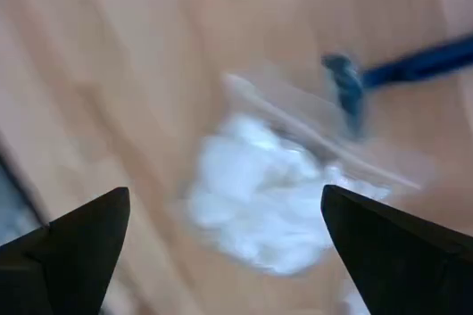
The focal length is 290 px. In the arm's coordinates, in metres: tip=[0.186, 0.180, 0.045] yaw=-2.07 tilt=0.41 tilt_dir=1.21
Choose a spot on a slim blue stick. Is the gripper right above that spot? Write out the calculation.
Slim blue stick: at (403, 62)
Spot straight below the gripper: (252, 169)
Offset right in the image ≈ 0.052 m
Offset up in the image ≈ 0.047 m
Image right, in the arm's axes = (cos(yaw), sin(yaw)) = (cos(-2.07), sin(-2.07)) = (-0.479, -0.878)
Image up, in the arm's axes = (-sin(yaw), cos(yaw)) = (0.878, -0.479)
Move = offset right × image right + offset up × image up = 0.052 × (-0.479, -0.878) + 0.047 × (0.878, -0.479) = (0.016, -0.068) m
Target = tip + move = (0.186, 0.180) + (0.016, -0.068) = (0.202, 0.112) m
Distance to move = √(0.016² + (-0.068)²) = 0.070 m
Lined up (within 0.02 m)? 0.070 ≥ 0.02, so no
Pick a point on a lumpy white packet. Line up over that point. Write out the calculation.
Lumpy white packet: at (264, 194)
Spot straight below the gripper: (252, 169)
Offset right in the image ≈ 0.007 m
Offset up in the image ≈ -0.012 m
Image right, in the arm's axes = (cos(yaw), sin(yaw)) = (cos(-2.07), sin(-2.07)) = (-0.479, -0.878)
Image up, in the arm's axes = (-sin(yaw), cos(yaw)) = (0.878, -0.479)
Move = offset right × image right + offset up × image up = 0.007 × (-0.479, -0.878) + (-0.012) × (0.878, -0.479) = (-0.014, 0.000) m
Target = tip + move = (0.186, 0.180) + (-0.014, 0.000) = (0.172, 0.180) m
Distance to move = √((-0.014)² + 0.000²) = 0.014 m
Lined up before the move (within 0.02 m)? 0.014 < 0.02, so yes
